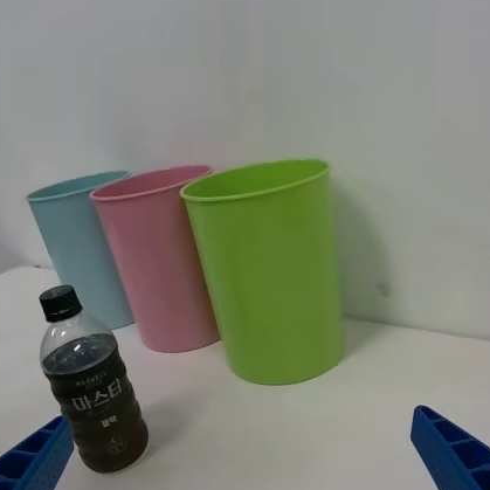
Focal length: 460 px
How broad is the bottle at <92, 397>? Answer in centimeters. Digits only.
6.6
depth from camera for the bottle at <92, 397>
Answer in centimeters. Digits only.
40.4
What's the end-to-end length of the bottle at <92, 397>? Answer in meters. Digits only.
0.186
